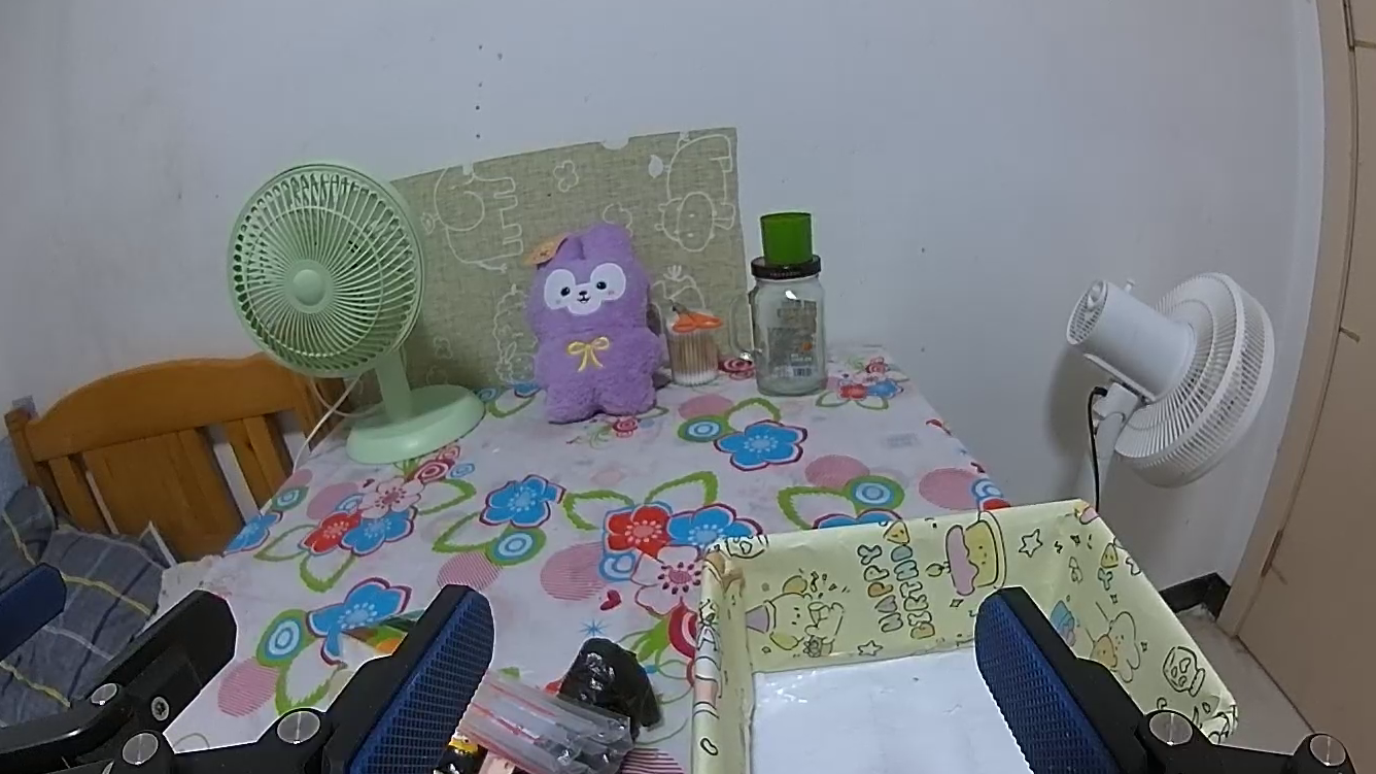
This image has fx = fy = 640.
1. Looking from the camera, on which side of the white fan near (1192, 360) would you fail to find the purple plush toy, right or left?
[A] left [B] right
B
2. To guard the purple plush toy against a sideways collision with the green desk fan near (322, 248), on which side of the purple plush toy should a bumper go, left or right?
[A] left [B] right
A
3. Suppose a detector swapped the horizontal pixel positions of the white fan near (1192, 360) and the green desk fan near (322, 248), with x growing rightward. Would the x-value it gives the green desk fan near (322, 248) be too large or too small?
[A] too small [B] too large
B
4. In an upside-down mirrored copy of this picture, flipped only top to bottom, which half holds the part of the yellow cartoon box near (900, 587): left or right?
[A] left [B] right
B
